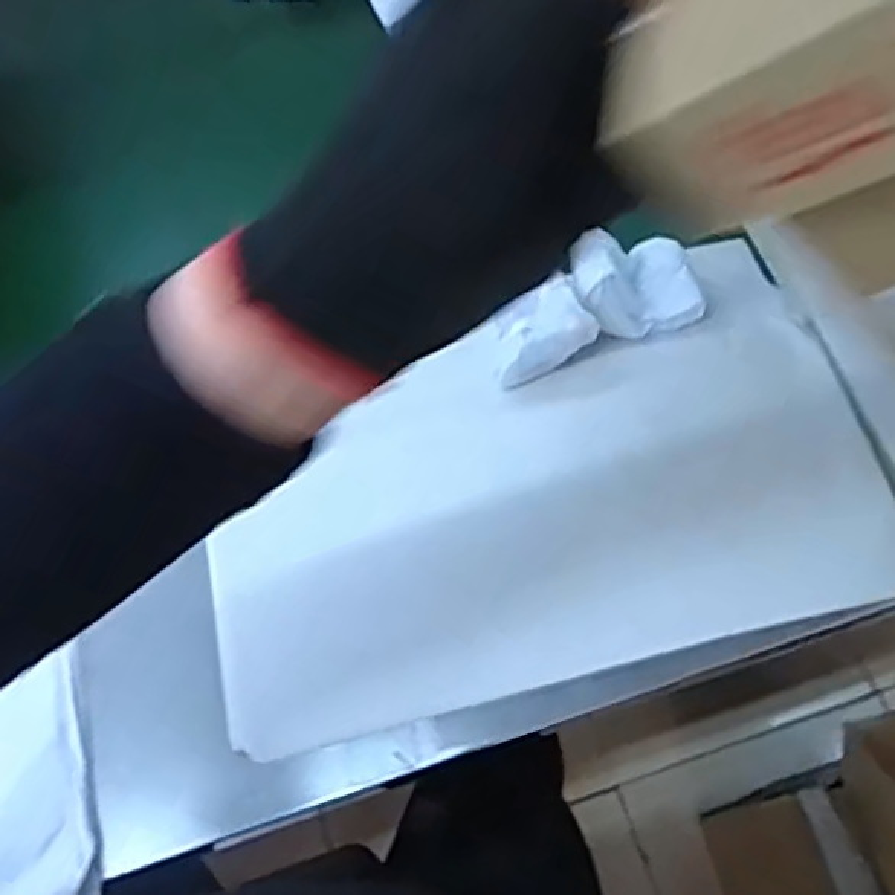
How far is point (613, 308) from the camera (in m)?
0.69
